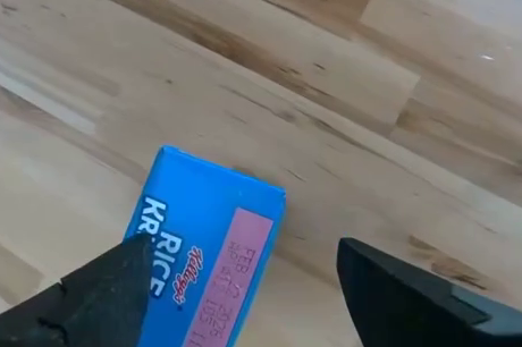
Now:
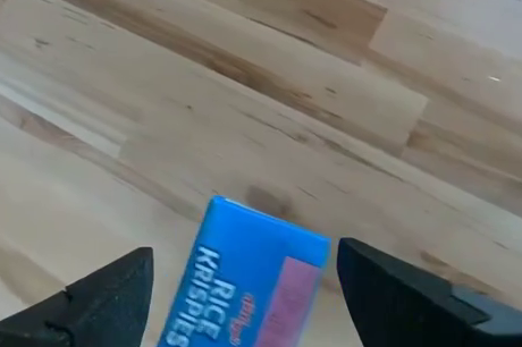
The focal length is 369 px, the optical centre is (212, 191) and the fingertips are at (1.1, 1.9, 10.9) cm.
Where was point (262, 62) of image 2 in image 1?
[248, 35]
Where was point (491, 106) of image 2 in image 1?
[484, 85]
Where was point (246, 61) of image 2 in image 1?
[231, 33]
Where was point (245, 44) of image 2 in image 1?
[230, 15]
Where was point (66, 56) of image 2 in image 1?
[36, 23]
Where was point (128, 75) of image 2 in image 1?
[104, 46]
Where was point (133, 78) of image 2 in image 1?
[109, 49]
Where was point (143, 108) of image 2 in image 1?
[120, 82]
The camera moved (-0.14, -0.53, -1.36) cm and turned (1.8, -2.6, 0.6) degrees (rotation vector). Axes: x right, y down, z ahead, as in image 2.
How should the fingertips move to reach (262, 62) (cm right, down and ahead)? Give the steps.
In image 1: (248, 35)
Lens distortion: small
With the camera's turn undone = (248, 35) rotated by (-1.8, 2.6, -0.6) degrees = (263, 47)
Shift in y = 47 − 62 = -15 px
Pixels from centre = 47 − 191 = -144 px
Depth = (focal length × move down − pixels from centre × move ahead) ÷ shift = (369 × (-0.53) − (-144) × (-1.36)) ÷ (-15) = (-195.57 − 195.84) ÷ (-15) = -391.41 ÷ (-15) = 26.1 cm
Right of the camera = (x − centre x) × depth ÷ focal length = (262 − 212) × 26.1 ÷ 369 = 3.5 cm
Down from the camera = (y − centre y) × depth ÷ focal length = (62 − 191) × 26.1 ÷ 369 = -9.1 cm
Offset = (right, down, depth) − fingertips = (3.5, -9.1, 26.1) − (1.1, 1.9, 10.9) = (2.4, -11.0, 15.2) cm
Between the fingers? no
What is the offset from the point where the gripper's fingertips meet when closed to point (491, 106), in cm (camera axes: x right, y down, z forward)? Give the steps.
In image 1: (484, 85)
Lens distortion: small
With the camera's turn undone = (484, 85) rotated by (-1.8, 2.6, -0.6) degrees = (507, 91)
Shift in x = 507 − 491 = 16 px
Pixels from centre = 507 − 212 = 295 px
Depth = (focal length × move right − pixels from centre × move ahead) ÷ shift = (369 × (-0.14) − 295 × (-1.36)) ÷ 16 = (-51.66 − (-401.2)) ÷ 16 = 349.54 ÷ 16 = 21.8 cm
Right of the camera ≈ 16.7 cm
Down from the camera ≈ -5.1 cm
Offset = (right, down, depth) − fingertips = (16.7, -5.1, 21.8) − (1.1, 1.9, 10.9) = (15.6, -7.0, 10.9) cm
Between the fingers? no
